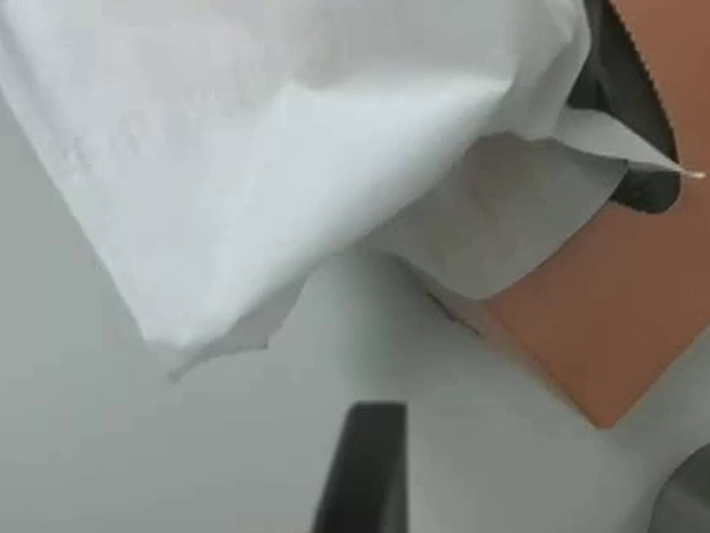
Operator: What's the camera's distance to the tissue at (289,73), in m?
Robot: 0.237m.
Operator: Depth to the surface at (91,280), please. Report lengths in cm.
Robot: 42.4cm.
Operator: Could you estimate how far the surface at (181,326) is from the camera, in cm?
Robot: 22.6cm.
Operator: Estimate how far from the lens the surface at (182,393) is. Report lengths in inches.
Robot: 17.4in.
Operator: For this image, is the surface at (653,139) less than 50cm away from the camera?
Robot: Yep.
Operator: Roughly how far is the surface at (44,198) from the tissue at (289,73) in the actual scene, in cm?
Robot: 19.7cm.
